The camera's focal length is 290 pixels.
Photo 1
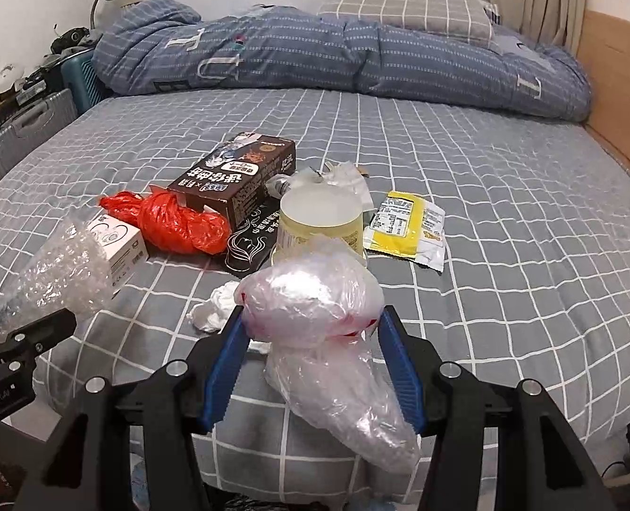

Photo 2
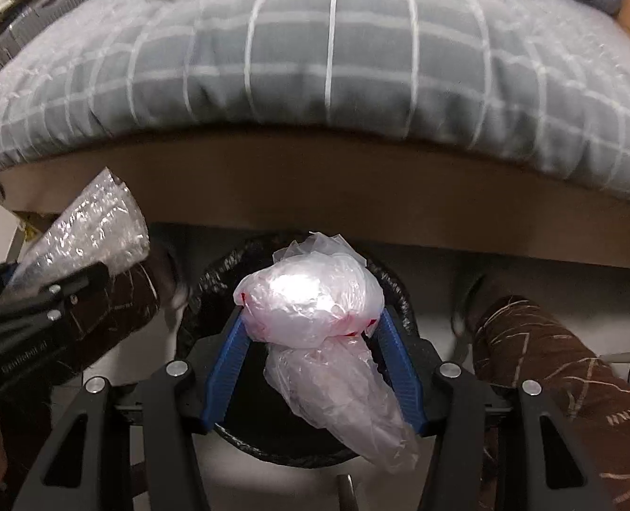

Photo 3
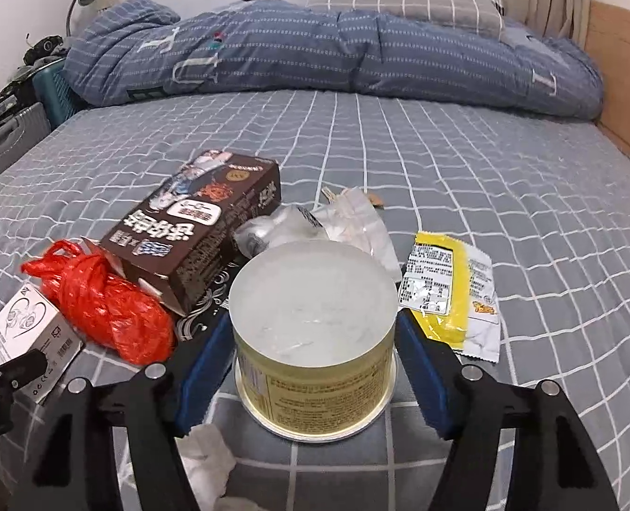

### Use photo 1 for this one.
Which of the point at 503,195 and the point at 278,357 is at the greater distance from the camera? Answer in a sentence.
Between the point at 503,195 and the point at 278,357, the more distant from the lens is the point at 503,195.

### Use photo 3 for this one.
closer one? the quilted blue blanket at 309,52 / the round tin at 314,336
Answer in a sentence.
The quilted blue blanket at 309,52 and the round tin at 314,336 differ in depth, and the closer of them is the round tin.

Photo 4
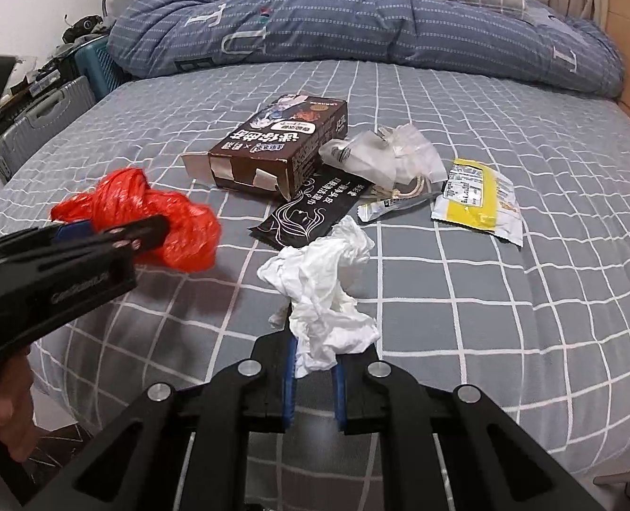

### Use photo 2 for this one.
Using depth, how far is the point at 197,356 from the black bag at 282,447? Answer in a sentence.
As the crow flies, the point at 197,356 to the black bag at 282,447 is 0.273 m.

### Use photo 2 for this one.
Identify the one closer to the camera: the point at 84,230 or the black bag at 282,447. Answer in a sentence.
When the point at 84,230 and the black bag at 282,447 are compared by distance to the camera, the closer is the point at 84,230.

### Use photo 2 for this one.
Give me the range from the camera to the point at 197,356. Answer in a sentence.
Along the camera's viewing axis, the point at 197,356 is 0.082 m out.

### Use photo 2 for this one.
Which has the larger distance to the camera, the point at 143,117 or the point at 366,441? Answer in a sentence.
As for the point at 143,117 and the point at 366,441, the farther away is the point at 143,117.

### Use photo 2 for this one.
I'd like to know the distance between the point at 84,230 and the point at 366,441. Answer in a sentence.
Between the point at 84,230 and the point at 366,441, the distance is 0.187 m.

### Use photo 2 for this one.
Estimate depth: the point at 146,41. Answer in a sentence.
The point at 146,41 is at a depth of 0.142 m.

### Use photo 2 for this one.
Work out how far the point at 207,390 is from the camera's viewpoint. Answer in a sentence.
Looking through the camera, the point at 207,390 is about 0.069 m away.

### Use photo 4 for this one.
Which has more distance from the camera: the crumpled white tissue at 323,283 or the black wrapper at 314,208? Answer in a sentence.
Comparing the black wrapper at 314,208 with the crumpled white tissue at 323,283, the object at greater depth is the black wrapper.

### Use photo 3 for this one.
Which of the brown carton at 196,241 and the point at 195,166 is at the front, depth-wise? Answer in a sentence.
In the comparison between the brown carton at 196,241 and the point at 195,166, the closer to the camera is the brown carton at 196,241.

